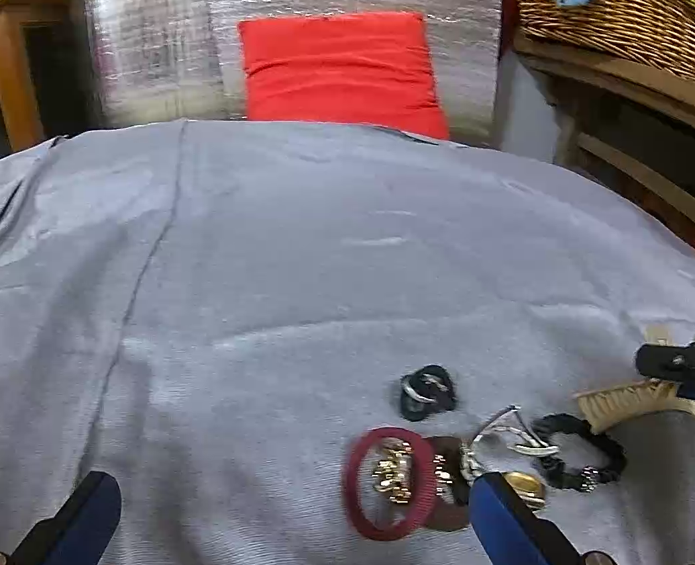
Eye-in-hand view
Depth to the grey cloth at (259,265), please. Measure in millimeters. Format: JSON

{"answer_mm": 345}

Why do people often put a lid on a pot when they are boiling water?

A lid keeps the heat in, so the water boils faster.

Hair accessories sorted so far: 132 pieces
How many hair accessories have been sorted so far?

132 pieces

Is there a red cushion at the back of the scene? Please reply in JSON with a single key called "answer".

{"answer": "yes"}

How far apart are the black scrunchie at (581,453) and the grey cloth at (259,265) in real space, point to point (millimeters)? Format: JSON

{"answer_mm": 280}

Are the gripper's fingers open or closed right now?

The gripper is open, with its two fingers spread apart.

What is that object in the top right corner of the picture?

It is a woven wicker basket.

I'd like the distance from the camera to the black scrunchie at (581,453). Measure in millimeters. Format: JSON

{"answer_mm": 192}

